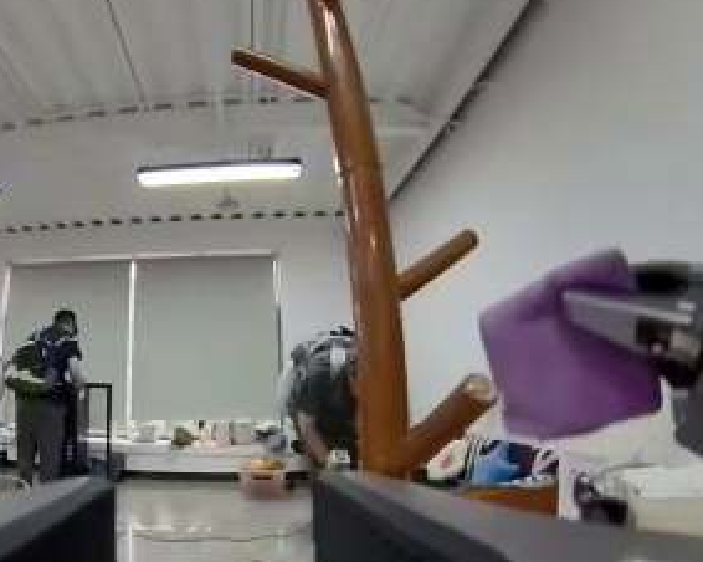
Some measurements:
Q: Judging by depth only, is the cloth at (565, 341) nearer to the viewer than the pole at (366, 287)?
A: no
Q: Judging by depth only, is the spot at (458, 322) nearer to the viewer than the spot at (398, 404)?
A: no
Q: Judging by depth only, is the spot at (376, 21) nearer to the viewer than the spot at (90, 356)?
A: yes
